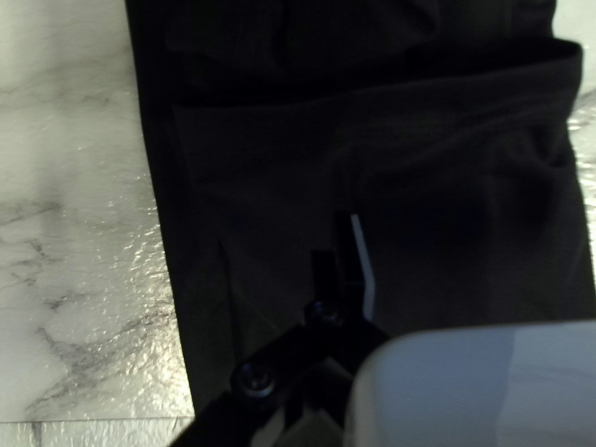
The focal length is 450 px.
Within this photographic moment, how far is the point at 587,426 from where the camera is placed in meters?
0.061

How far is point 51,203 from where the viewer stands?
239 mm

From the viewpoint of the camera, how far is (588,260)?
21.1cm

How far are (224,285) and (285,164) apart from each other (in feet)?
0.226

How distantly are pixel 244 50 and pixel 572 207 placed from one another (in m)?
0.169

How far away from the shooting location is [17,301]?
247 millimetres

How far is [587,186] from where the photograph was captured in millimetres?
210

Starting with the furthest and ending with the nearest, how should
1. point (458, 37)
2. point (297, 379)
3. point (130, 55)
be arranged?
point (130, 55) → point (458, 37) → point (297, 379)

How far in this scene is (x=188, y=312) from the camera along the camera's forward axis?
0.232m

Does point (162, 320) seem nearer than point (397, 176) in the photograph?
No

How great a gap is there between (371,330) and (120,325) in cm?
18.5

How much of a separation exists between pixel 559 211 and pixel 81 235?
0.784ft

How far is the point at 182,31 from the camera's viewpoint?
0.215m

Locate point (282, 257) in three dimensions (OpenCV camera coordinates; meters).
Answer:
(-0.008, 0.017, 0.221)

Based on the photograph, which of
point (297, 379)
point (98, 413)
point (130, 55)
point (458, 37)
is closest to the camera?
point (297, 379)

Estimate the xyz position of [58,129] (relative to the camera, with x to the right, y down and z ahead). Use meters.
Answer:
(-0.126, -0.049, 0.235)

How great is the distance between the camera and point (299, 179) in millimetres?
217

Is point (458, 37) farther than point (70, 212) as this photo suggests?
No

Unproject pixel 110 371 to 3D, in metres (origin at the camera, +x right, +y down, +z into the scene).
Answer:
(-0.104, 0.082, 0.245)

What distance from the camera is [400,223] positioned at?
0.217m

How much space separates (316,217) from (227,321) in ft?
0.233

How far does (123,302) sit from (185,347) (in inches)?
1.66
